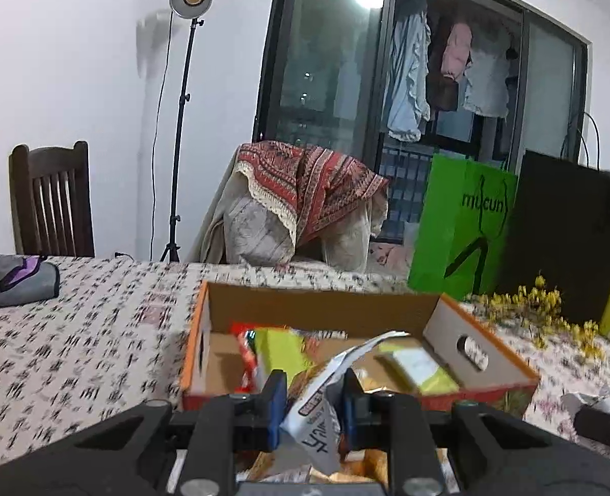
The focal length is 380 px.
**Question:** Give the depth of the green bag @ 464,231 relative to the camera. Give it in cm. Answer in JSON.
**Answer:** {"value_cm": 65.3}

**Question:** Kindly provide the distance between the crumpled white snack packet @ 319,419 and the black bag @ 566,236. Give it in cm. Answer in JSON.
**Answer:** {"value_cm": 71.8}

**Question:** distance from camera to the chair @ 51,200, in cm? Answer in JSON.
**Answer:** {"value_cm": 86.5}

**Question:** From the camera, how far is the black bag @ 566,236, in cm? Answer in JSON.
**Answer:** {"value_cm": 61.9}

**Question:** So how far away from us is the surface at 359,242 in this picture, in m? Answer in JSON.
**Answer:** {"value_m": 1.370}

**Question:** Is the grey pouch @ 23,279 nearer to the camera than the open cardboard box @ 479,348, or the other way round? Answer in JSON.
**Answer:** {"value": "open cardboard box"}

